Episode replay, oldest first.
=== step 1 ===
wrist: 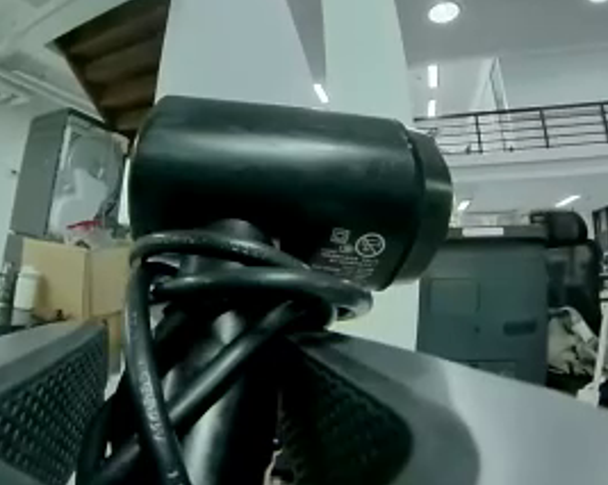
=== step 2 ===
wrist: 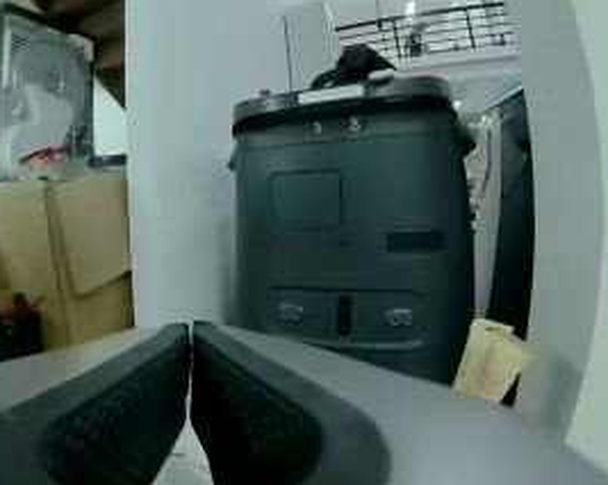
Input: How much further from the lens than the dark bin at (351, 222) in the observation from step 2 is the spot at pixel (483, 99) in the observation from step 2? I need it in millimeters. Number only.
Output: 4797
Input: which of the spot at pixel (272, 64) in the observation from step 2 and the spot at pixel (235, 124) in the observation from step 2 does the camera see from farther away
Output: spot at pixel (272, 64) in the observation from step 2
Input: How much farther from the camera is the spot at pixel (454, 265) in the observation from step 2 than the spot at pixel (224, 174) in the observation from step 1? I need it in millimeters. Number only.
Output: 623
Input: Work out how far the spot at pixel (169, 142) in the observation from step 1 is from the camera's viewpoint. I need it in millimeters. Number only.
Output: 108
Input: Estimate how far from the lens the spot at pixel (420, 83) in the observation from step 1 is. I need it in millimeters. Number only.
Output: 6234
